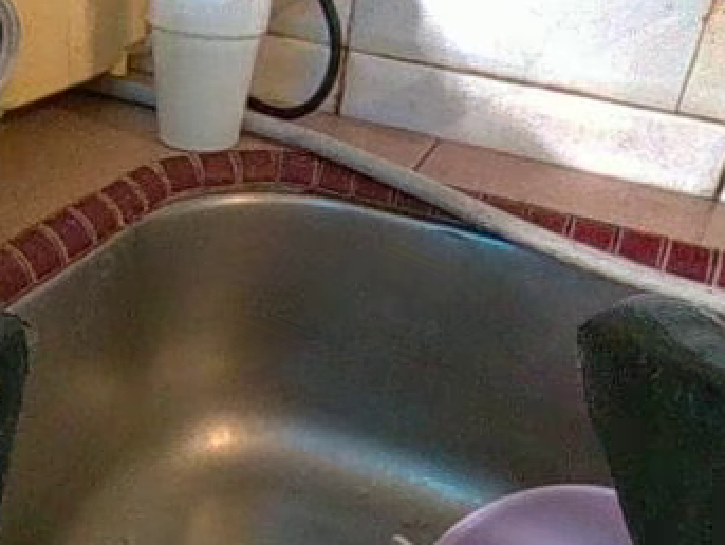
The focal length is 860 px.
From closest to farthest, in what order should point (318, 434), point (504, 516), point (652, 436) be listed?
point (652, 436) → point (504, 516) → point (318, 434)

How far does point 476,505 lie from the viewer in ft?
1.260

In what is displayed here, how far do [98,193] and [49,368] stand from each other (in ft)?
0.246

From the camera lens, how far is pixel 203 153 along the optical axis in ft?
1.235

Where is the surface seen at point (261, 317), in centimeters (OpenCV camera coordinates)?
(-4.6, 2.0, 38.1)

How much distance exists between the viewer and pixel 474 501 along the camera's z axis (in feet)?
1.264

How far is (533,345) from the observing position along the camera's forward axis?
367 mm

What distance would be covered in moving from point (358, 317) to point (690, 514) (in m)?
0.300

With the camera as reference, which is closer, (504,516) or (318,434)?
(504,516)

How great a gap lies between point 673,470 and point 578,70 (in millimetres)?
359

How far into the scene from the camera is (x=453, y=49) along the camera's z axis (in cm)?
43.0

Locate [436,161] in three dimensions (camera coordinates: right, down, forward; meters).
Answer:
(0.034, -0.053, 0.416)

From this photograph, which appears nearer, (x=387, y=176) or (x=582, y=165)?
(x=387, y=176)

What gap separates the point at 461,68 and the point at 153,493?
0.252 metres

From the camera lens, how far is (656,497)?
91mm

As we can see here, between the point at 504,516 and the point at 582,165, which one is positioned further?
the point at 582,165

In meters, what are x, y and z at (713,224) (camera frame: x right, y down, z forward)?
(0.151, -0.021, 0.395)

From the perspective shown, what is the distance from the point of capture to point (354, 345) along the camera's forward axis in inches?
15.23

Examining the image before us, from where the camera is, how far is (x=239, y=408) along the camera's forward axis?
38.8 cm

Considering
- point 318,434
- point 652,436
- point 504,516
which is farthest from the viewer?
point 318,434

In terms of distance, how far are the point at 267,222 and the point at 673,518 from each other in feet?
0.967

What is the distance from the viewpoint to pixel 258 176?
1.236ft

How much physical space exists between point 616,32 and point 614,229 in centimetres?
10.0
